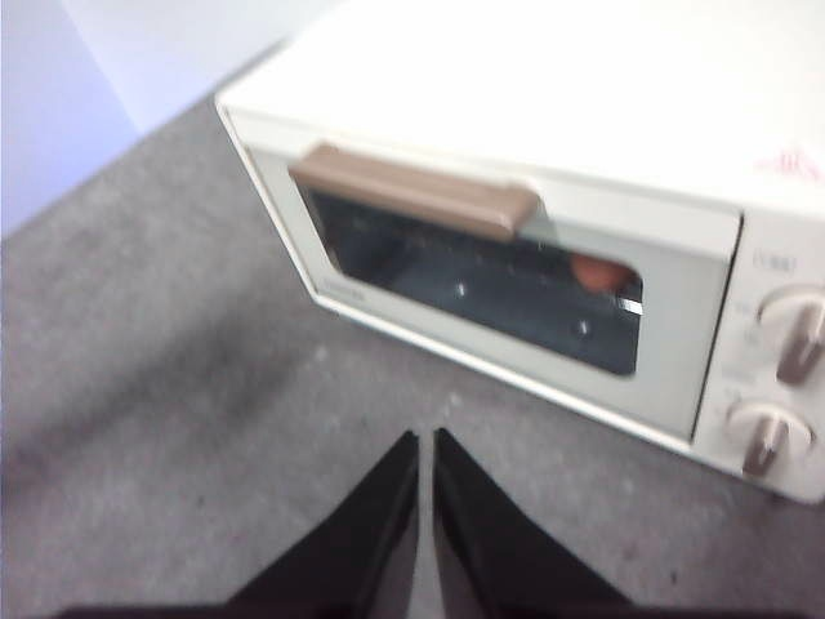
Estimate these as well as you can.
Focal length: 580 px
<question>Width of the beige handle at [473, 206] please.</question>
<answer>Width-wise, the beige handle at [473, 206] comes in at 23mm.</answer>
